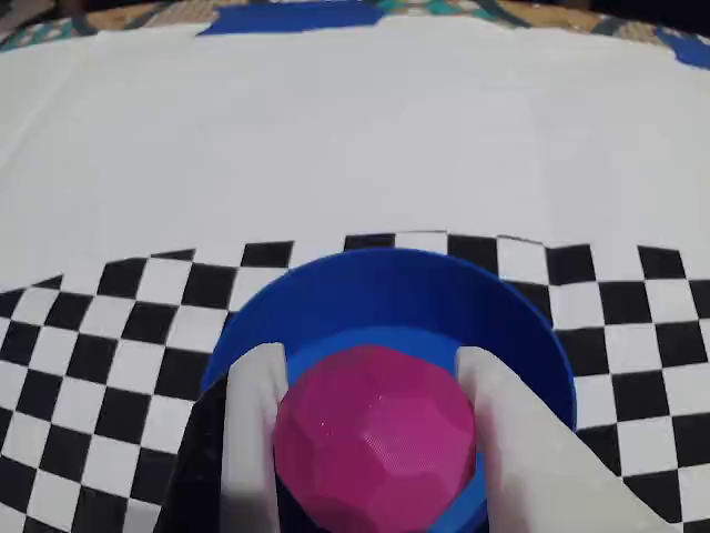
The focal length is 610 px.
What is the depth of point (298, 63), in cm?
32.6
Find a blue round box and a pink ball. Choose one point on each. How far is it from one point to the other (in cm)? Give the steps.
Blue round box: at (423, 304), depth ~ 20.4 cm
Pink ball: at (375, 433), depth ~ 8.3 cm
Gap across the image ~ 1.5 cm
Depth gap = 20.4 - 8.3 = 12.1 cm
Total distance = sqrt(gap across the image**2 + depth gap**2) = sqrt(1.5**2 + 12.1**2) = 12.2 cm
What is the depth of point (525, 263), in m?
0.234
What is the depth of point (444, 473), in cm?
8.5
